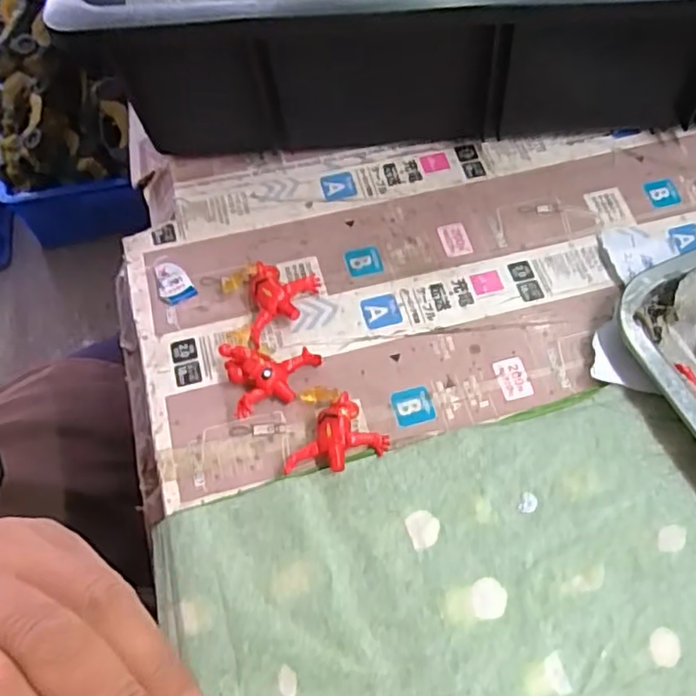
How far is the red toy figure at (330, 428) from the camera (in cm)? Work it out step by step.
Edge pixels: (284, 475), (359, 404)
Real size ≈ 5.0 cm
Size in the image = √((359 − 284)² + (475 − 404)²) = 103 px
Focal length ≈ 610 px
Depth = focal length × real size ÷ size in the image = 610 × 5.0 ÷ 103 = 29.6 cm
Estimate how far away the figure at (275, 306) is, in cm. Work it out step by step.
Edge pixels: (221, 288), (320, 288)
Real size ≈ 5.3 cm
Size in the image = 320 − 221 = 99 px
Depth = focal length × real size ÷ size in the image = 610 × 5.3 ÷ 99 = 32.7 cm
